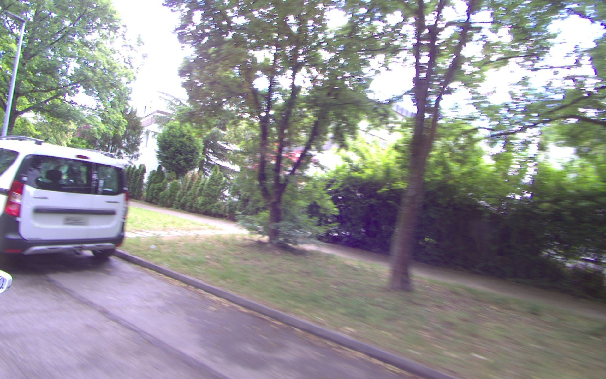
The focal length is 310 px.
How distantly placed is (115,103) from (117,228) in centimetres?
1484

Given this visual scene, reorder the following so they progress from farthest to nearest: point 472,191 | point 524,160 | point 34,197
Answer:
point 472,191 > point 524,160 > point 34,197

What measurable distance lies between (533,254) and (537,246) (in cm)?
30

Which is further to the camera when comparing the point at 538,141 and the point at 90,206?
the point at 538,141

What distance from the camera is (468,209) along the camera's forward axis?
9.60 m

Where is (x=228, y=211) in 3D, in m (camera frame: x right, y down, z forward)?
(-3.34, 0.57, 13.69)

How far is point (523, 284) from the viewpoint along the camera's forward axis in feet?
27.1

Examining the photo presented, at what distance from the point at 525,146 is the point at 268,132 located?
6514mm

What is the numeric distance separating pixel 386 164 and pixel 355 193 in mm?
1620

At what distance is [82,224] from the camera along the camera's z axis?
465 centimetres

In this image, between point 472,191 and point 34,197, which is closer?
point 34,197

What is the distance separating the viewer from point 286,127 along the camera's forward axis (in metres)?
7.54

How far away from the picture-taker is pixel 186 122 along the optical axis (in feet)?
28.7

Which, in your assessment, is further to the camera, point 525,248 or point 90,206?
point 525,248

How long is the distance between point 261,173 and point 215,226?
149 inches

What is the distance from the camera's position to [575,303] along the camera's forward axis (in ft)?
23.1

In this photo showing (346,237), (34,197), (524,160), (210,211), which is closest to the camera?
(34,197)

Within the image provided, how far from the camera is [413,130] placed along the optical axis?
5.36m

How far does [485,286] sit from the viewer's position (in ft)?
24.0

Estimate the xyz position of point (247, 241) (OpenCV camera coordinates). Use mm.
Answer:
(-1556, 1135, 8510)

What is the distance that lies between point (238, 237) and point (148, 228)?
2390 millimetres

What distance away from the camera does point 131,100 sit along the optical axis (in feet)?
58.8

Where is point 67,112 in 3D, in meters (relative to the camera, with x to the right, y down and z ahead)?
(-10.62, -3.68, 13.97)
